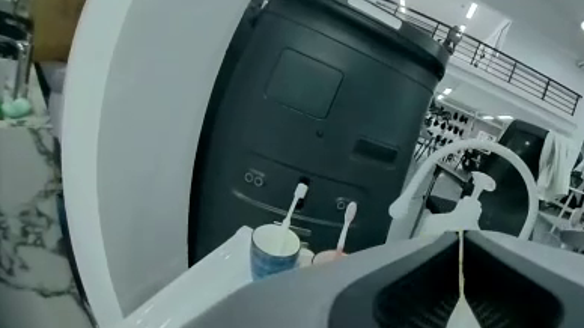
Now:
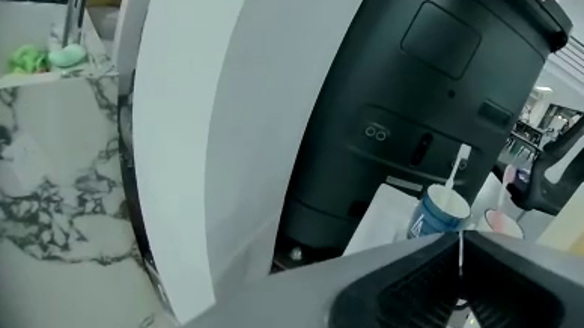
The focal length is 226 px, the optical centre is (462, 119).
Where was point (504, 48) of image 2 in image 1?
[376, 84]
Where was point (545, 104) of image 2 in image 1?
hidden
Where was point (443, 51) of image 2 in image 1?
[306, 94]
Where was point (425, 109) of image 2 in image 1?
[296, 151]
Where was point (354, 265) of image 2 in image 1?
on the gripper
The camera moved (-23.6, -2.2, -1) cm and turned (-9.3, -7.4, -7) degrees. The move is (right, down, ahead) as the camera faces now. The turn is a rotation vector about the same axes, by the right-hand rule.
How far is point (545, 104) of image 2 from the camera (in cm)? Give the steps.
Same point in image 1: hidden, so can't triangulate
Estimated depth ~ 620.6 cm
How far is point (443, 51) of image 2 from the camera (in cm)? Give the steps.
Same point in image 1: (306, 94)
Lens distortion: too large to triangulate
Estimated depth ~ 48.7 cm
